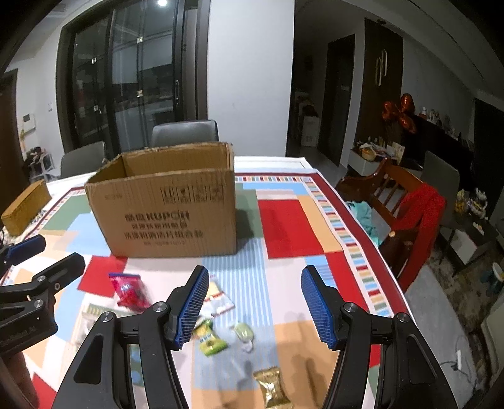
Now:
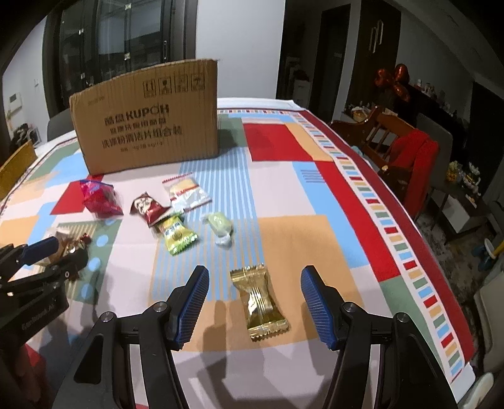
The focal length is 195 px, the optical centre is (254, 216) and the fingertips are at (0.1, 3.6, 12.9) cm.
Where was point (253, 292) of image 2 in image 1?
[270, 386]
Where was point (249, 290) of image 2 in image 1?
[267, 385]
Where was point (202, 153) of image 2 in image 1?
[222, 250]
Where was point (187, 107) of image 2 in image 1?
[207, 215]
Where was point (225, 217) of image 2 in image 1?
[247, 326]
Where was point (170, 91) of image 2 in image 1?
[189, 200]
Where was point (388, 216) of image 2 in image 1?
[386, 306]
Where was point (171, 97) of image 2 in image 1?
[190, 205]
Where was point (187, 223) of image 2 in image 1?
[216, 329]
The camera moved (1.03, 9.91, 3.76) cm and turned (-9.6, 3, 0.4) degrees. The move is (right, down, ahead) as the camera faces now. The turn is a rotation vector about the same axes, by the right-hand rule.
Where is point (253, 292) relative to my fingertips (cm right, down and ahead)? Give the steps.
In image 1: (270, 386)
Lens distortion: too large to triangulate
Estimated depth ≈ 14.2 cm
Right of the camera ≈ -0.1 cm
Down from the camera ≈ 5.8 cm
From the fingertips = (right, down, depth) − fingertips = (-0.1, 5.8, 14.2) − (0.1, 3.6, 12.9) = (-0.2, 2.2, 1.3) cm
Between the fingers? no
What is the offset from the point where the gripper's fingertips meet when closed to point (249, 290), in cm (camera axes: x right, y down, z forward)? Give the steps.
In image 1: (267, 385)
Lens distortion: too large to triangulate
Estimated depth ≈ 14.3 cm
Right of the camera ≈ -0.4 cm
Down from the camera ≈ 5.7 cm
From the fingertips = (right, down, depth) − fingertips = (-0.4, 5.7, 14.3) − (0.1, 3.6, 12.9) = (-0.5, 2.1, 1.4) cm
Between the fingers? no
